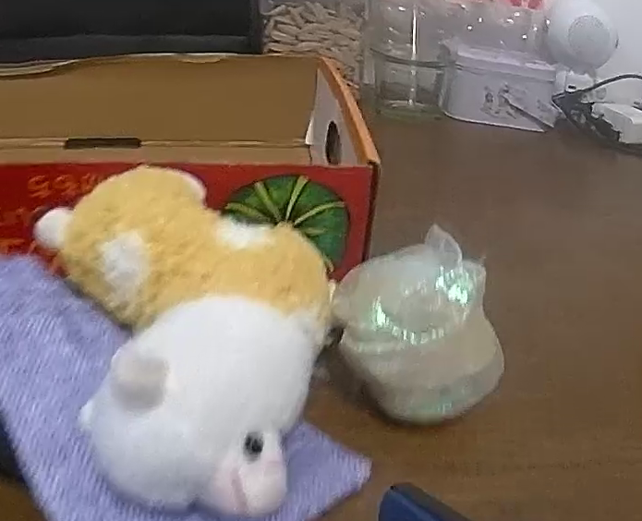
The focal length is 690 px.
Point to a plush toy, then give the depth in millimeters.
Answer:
[199, 343], 195 millimeters

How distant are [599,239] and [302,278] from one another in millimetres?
273

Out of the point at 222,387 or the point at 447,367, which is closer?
the point at 222,387

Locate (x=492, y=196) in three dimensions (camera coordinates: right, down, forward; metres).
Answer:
(0.122, -0.046, 0.473)

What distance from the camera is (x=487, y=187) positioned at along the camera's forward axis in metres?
0.486

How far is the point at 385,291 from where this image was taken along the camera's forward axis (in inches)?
9.66

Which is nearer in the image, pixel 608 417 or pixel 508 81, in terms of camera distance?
pixel 608 417

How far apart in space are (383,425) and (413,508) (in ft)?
0.428

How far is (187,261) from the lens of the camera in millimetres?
232

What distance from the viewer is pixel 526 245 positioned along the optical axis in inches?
16.08

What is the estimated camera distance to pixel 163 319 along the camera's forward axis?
0.211 m

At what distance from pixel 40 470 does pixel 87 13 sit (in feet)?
1.718

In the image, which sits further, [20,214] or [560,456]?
[20,214]

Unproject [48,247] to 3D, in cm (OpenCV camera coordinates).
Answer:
(-10.0, -0.6, 24.1)

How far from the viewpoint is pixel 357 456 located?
0.229 metres

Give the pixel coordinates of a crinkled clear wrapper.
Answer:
[420, 333]

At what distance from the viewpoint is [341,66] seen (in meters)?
0.641

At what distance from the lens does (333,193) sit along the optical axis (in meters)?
0.294

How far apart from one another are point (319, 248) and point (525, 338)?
0.108 meters
